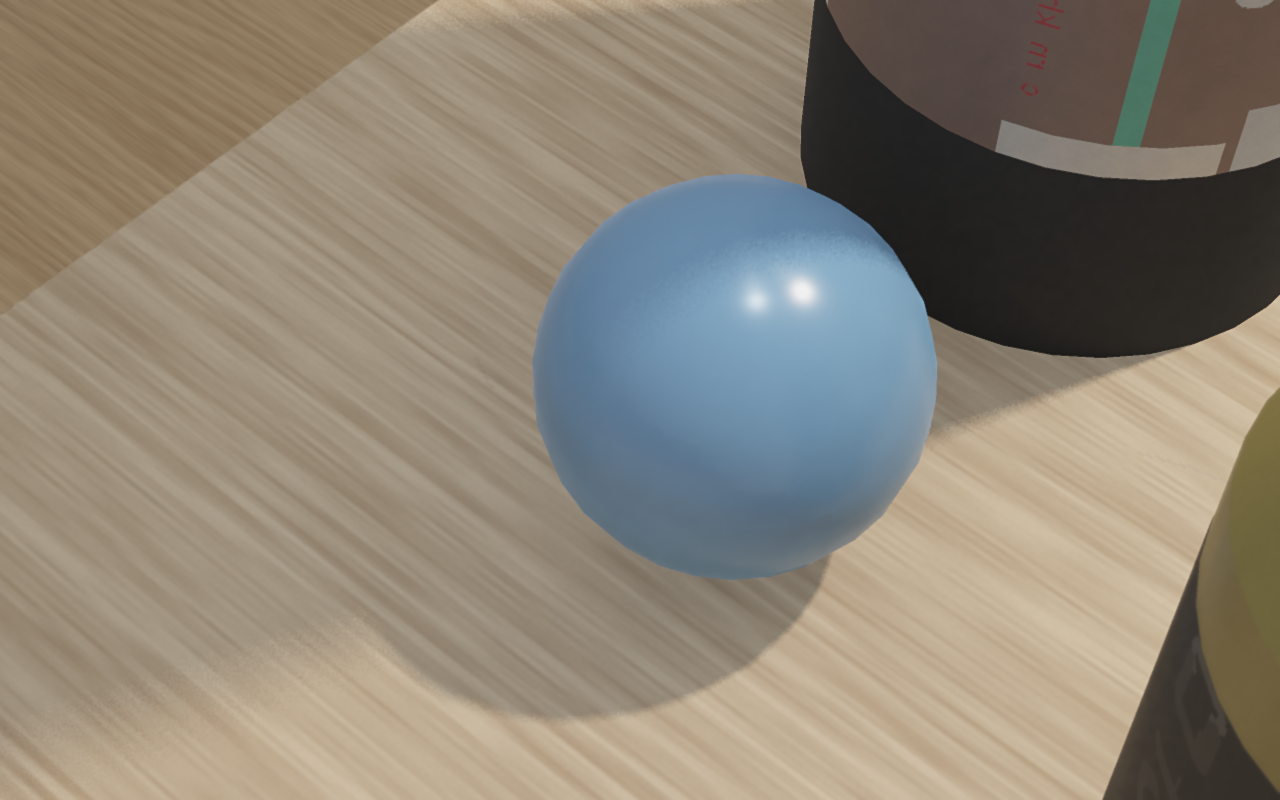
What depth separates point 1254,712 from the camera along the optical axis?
199mm

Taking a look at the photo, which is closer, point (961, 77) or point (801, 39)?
point (961, 77)

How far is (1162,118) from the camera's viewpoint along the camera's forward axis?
0.298m

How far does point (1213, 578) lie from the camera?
20.7 centimetres

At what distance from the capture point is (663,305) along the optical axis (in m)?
0.275

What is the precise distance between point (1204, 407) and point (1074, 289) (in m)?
0.028

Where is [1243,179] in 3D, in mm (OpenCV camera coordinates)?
(86, -32, 312)

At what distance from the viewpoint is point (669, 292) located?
0.906ft

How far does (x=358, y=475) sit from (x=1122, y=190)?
0.389 feet

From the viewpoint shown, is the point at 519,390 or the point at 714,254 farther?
the point at 519,390

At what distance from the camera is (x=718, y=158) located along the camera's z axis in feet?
1.196

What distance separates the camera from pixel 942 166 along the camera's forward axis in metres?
0.319

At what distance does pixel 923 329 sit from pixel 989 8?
44mm

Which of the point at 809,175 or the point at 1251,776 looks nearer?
the point at 1251,776

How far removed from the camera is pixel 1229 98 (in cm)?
29.6

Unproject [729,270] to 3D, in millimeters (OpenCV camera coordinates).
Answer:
(11, -16, 276)

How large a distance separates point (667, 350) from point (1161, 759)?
0.272 feet
